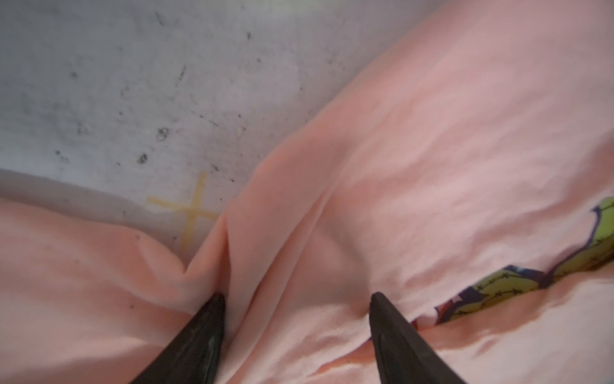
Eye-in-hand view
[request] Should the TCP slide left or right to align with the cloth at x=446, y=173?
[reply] Right for the cloth at x=446, y=173.
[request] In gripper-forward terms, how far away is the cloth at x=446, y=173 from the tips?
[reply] 1.2 cm or so.
